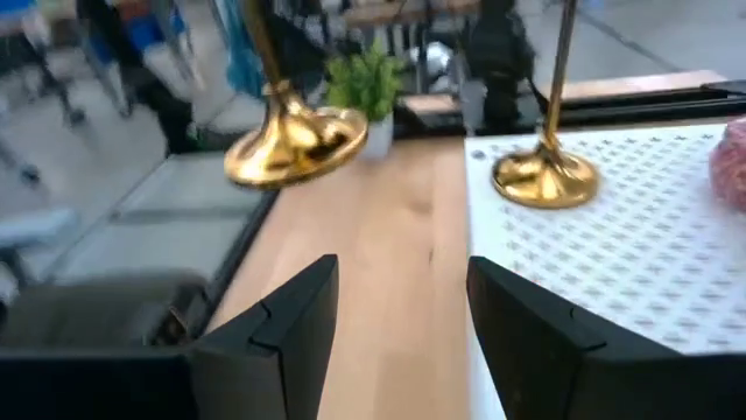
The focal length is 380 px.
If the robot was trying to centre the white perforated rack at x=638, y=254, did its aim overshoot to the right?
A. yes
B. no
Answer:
B. no
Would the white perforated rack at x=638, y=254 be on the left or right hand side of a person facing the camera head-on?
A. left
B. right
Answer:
A. left
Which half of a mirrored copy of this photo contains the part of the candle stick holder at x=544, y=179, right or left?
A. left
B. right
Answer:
A. left
